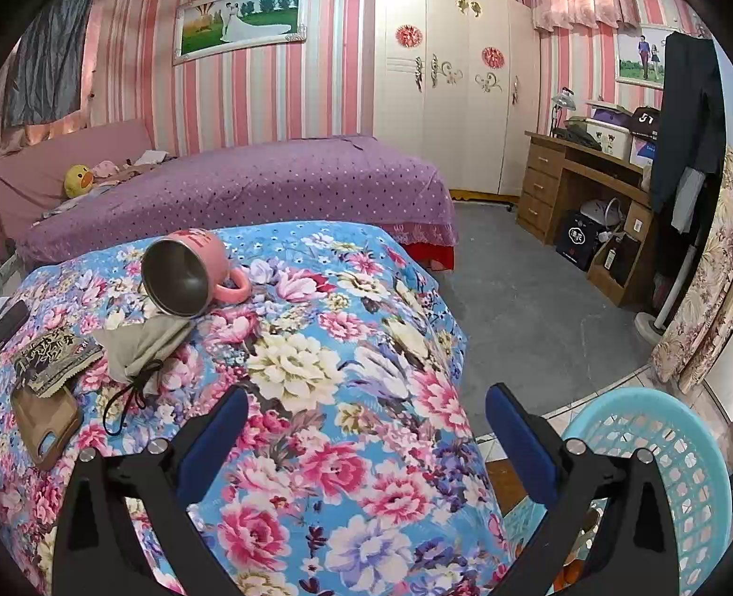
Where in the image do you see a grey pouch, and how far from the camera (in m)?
[143,349], 0.163 m

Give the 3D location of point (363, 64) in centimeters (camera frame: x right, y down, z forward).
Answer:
(-2.8, -217.5, 206.5)

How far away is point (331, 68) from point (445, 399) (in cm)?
291.0

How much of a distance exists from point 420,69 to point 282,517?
8.169 feet

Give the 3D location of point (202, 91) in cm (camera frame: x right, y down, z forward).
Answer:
(-155.2, -197.1, 191.1)

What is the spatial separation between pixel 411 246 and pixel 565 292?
879mm

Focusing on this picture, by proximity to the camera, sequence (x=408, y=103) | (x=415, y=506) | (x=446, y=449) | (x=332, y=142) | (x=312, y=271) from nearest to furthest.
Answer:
(x=415, y=506)
(x=446, y=449)
(x=312, y=271)
(x=332, y=142)
(x=408, y=103)

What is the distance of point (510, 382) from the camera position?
78.3 centimetres

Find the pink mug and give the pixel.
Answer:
(190,274)

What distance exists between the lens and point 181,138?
2.12 m

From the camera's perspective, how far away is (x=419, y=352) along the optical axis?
0.688 ft

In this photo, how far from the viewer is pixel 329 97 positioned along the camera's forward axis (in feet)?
7.30

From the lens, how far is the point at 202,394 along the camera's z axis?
0.547ft

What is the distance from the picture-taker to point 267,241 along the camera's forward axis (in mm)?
327

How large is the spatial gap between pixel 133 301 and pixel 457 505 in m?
0.34

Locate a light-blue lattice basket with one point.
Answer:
[666,444]

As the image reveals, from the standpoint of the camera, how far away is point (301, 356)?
19.2 centimetres

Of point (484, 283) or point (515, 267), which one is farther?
point (515, 267)

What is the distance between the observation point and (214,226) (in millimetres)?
842

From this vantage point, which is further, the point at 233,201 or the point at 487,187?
the point at 487,187
